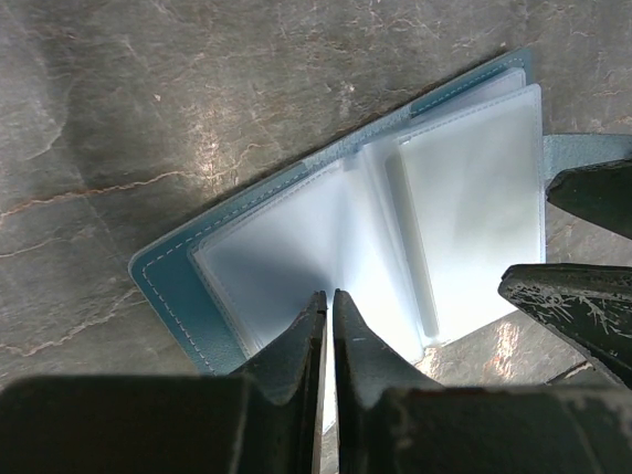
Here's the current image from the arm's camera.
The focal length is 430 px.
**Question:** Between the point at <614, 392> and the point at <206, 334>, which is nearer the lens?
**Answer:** point at <614, 392>

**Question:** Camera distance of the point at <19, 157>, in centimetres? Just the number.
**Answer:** 10.0

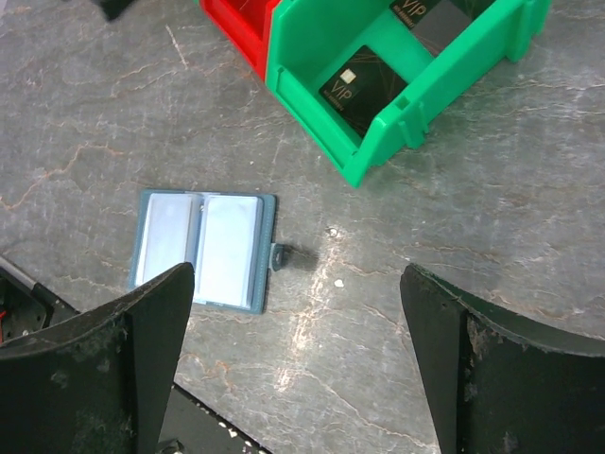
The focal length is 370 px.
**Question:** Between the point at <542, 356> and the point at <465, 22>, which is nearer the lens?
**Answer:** point at <542, 356>

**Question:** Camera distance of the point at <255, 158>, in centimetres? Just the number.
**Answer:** 33.9

